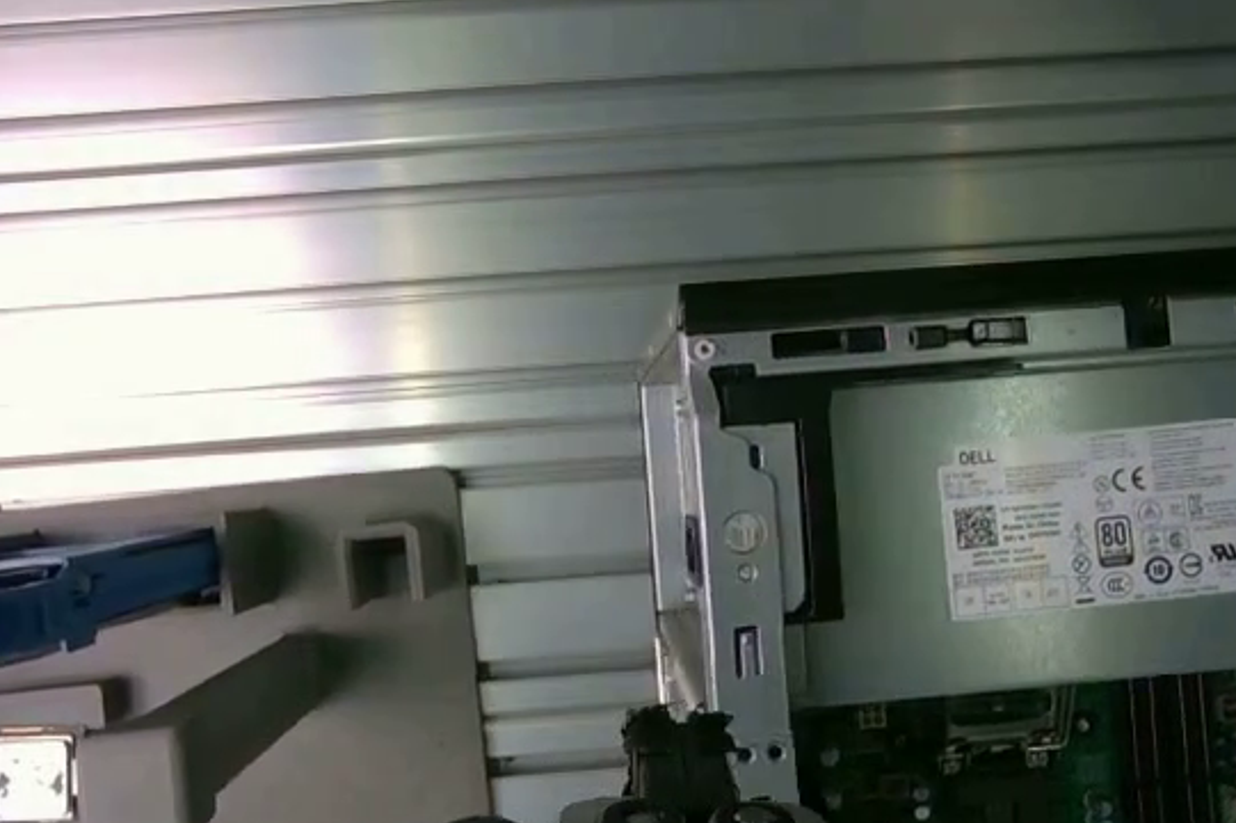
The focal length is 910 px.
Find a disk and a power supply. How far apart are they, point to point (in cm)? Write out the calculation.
Disk: at (65, 597), depth ≈ 23.0 cm
Power supply: at (1049, 533), depth ≈ 21.7 cm
Gap in the image plane ≈ 24.7 cm
Depth gap = 23.0 - 21.7 = 1.3 cm
Distance = √(gap in the image plane² + depth gap²) = √(24.7² + 1.3²) = 24.7 cm
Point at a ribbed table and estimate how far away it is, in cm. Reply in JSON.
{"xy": [567, 145], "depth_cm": 37.4}
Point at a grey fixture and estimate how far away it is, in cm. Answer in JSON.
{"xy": [202, 764], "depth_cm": 23.6}
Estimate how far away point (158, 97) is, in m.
0.37
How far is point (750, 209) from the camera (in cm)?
37.4
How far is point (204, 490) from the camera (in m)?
0.36
